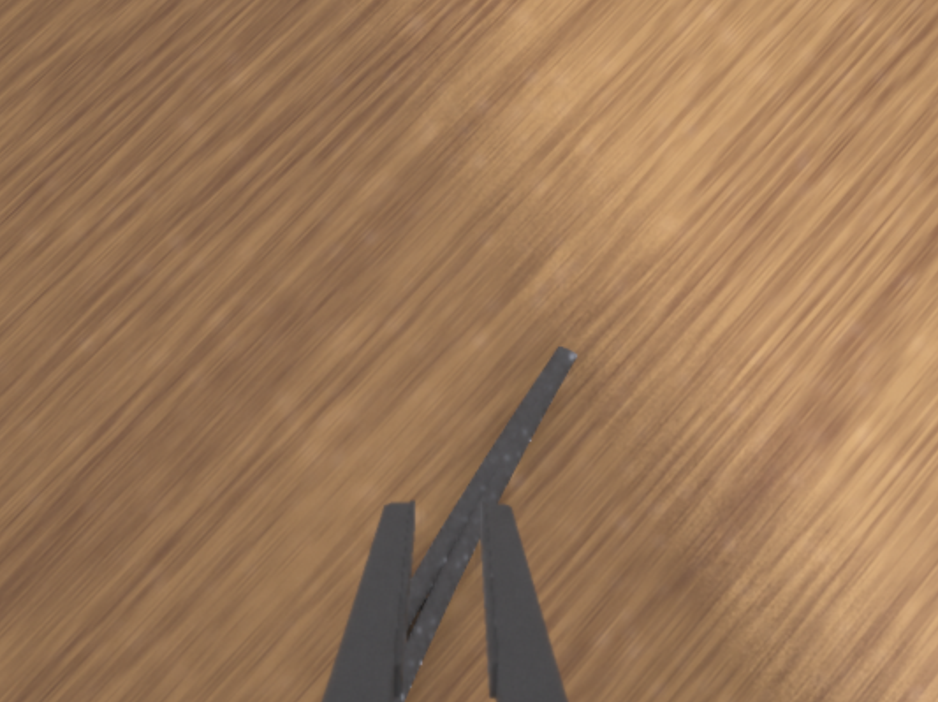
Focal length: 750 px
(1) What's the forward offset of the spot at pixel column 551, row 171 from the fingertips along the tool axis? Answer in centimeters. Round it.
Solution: 8
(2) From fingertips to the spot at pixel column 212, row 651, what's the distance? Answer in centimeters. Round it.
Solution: 8
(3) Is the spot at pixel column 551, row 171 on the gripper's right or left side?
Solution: right
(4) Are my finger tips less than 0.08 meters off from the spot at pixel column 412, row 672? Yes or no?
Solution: yes
